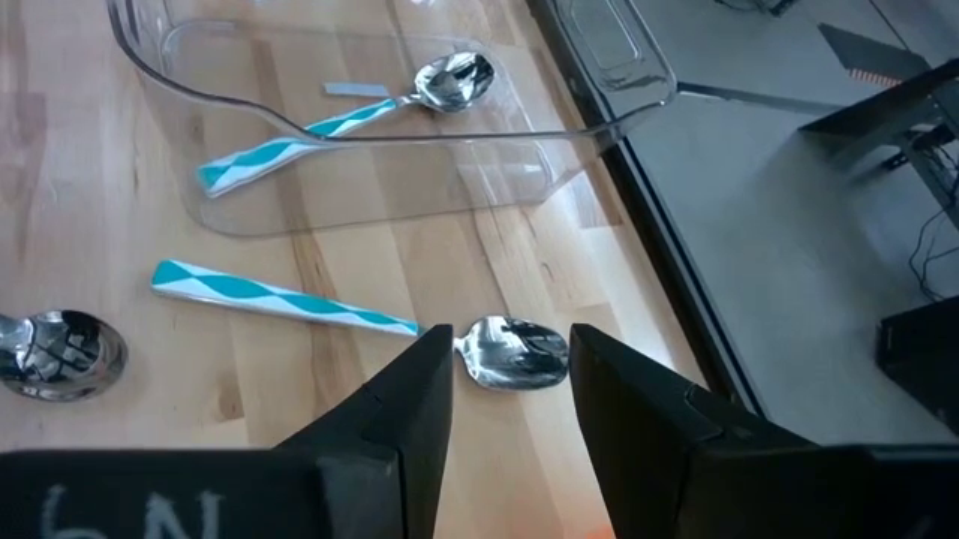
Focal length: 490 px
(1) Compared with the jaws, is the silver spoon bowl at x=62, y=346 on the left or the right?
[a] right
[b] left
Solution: b
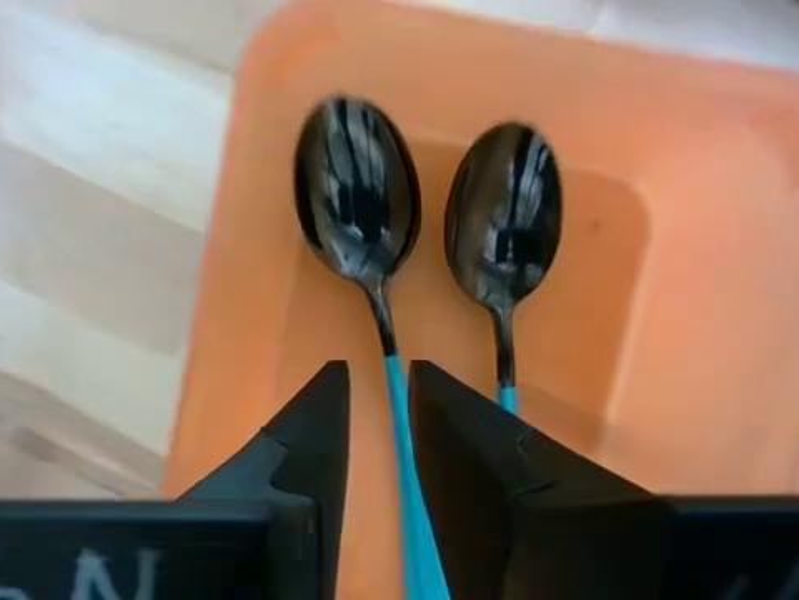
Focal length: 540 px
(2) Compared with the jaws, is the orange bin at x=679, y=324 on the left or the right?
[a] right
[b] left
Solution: a
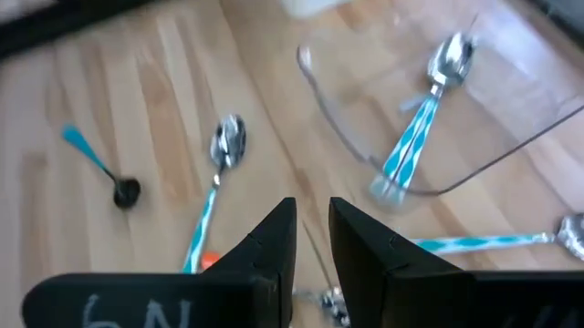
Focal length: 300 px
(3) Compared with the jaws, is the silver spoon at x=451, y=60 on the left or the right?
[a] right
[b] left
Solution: a
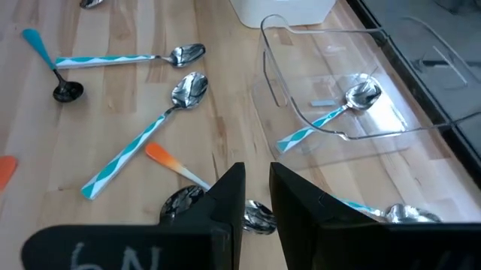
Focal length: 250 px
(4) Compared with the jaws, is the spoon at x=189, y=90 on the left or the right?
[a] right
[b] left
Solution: b
